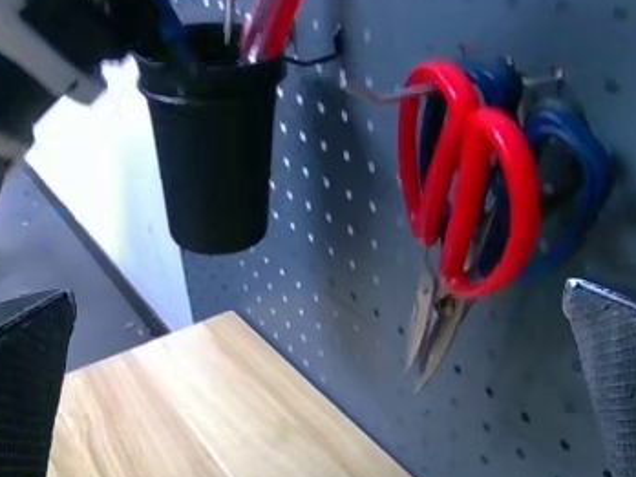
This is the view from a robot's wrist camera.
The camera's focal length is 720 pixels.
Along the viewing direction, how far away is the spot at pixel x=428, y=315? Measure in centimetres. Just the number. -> 38.6
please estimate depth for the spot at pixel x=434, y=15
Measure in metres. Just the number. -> 0.316
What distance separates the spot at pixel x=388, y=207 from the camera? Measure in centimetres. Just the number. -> 39.4
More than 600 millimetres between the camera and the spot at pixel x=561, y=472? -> No.
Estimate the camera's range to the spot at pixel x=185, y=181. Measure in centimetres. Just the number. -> 38.5
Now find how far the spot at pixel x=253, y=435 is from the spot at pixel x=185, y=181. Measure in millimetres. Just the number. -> 219
